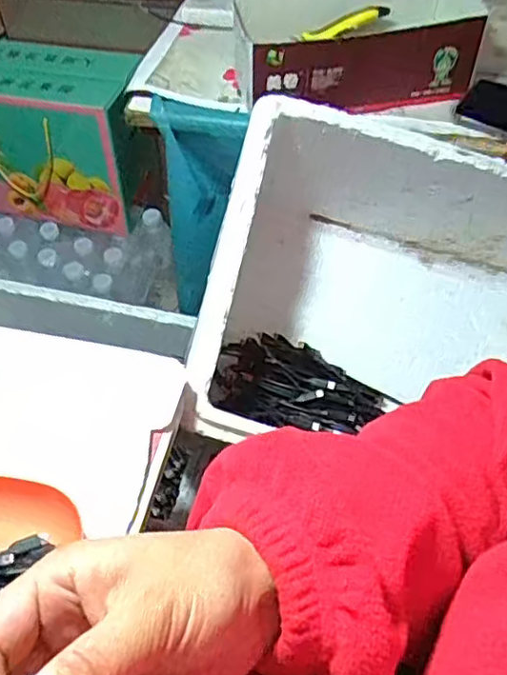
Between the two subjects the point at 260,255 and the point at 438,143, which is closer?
the point at 438,143

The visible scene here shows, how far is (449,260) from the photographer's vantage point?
84.4 centimetres

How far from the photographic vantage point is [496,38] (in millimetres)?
827

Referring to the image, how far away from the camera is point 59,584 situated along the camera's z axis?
0.772 ft

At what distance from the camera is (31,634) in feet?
0.743

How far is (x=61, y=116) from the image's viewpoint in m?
0.898

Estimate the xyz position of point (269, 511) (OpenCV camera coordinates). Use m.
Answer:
(0.006, 0.074, 0.275)

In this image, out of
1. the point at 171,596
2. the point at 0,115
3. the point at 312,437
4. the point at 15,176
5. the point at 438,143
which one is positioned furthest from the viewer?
the point at 15,176

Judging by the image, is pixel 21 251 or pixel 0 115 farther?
pixel 21 251

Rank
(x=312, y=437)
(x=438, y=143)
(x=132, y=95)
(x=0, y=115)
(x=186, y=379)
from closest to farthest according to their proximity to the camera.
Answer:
(x=312, y=437) < (x=186, y=379) < (x=438, y=143) < (x=132, y=95) < (x=0, y=115)

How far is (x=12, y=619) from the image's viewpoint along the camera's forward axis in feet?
0.732

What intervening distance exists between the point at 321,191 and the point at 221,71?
217 mm

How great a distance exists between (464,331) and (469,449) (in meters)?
0.536

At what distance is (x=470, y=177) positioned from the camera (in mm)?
680

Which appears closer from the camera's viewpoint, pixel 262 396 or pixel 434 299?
pixel 262 396

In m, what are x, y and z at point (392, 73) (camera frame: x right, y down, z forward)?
(0.147, -0.283, 0.709)

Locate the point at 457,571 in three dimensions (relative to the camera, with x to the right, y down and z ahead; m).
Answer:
(0.094, 0.109, 0.308)

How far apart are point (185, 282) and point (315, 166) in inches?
13.39

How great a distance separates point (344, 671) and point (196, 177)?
2.200ft

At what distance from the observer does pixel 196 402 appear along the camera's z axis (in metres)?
0.559

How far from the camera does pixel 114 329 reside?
0.986m

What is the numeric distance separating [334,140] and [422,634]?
48.4 centimetres

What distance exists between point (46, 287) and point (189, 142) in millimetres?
369
